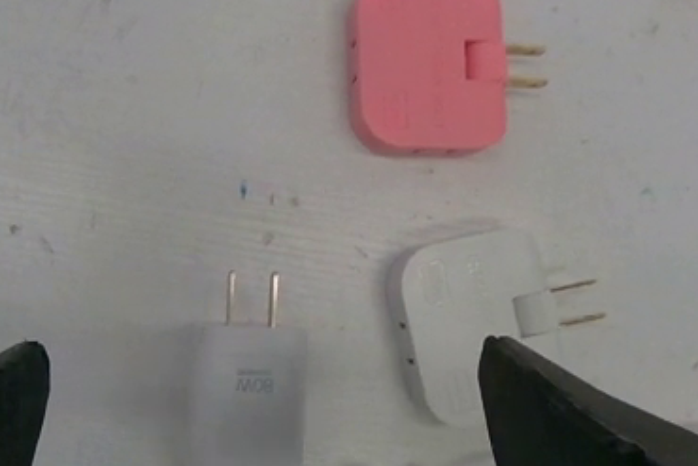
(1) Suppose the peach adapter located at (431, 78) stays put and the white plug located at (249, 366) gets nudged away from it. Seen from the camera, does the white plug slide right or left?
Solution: left
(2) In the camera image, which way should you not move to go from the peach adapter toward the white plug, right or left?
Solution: right
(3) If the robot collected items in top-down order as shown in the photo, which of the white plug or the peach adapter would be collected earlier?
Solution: the peach adapter
